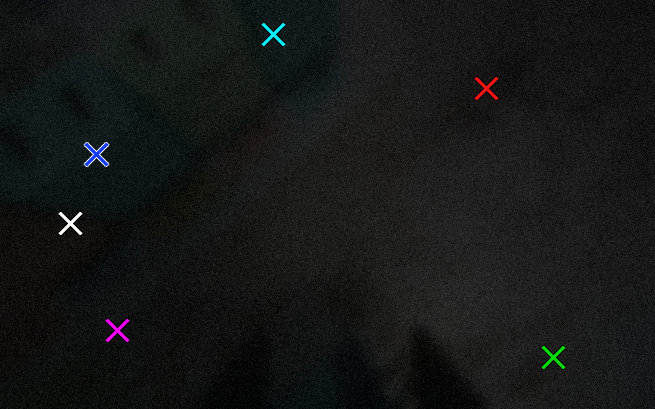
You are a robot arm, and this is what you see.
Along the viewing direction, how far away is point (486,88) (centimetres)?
~14.7 cm
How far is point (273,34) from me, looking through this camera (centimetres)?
~7.8 cm
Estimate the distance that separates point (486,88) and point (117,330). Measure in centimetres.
~24.0 cm
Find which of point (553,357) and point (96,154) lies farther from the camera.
point (553,357)
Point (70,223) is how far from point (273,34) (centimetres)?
~9.6 cm
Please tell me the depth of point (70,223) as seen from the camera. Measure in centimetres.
~8.3 cm
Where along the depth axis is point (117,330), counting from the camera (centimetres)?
~10.8 cm
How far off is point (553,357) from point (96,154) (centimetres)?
~21.7 cm
